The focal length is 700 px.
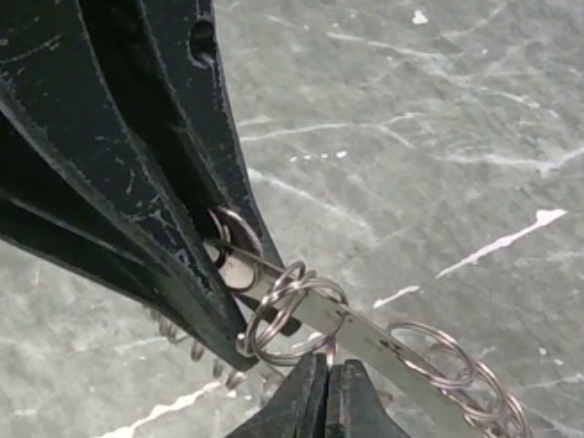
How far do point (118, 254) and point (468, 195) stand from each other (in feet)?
1.027

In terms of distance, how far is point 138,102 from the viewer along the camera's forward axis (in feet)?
0.494

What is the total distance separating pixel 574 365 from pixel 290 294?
0.280 meters

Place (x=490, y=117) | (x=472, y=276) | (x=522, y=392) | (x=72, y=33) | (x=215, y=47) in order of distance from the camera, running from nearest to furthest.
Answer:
(x=72, y=33) → (x=215, y=47) → (x=522, y=392) → (x=472, y=276) → (x=490, y=117)

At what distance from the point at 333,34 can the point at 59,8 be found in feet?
1.323

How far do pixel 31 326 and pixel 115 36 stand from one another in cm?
28.6

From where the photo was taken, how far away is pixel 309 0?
20.46 inches

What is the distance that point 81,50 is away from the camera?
0.409 feet

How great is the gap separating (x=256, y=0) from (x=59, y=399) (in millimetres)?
304

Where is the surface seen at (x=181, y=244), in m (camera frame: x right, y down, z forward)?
(-0.023, 0.006, 0.154)

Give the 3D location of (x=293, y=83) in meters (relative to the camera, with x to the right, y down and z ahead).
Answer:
(0.002, -0.090, 0.481)

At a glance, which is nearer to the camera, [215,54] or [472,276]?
[215,54]

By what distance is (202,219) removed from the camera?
0.163m

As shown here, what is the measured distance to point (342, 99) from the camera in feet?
1.557

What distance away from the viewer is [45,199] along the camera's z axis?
163 millimetres

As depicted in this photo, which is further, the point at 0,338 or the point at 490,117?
the point at 490,117

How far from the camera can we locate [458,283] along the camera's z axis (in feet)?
1.335

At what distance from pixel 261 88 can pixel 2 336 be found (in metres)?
0.221

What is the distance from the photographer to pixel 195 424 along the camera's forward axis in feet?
1.189

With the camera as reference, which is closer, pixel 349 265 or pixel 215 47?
pixel 215 47

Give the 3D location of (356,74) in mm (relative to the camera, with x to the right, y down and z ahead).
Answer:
(44, -98, 486)

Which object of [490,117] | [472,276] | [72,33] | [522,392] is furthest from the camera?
[490,117]

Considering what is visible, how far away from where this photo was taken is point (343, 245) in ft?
1.373
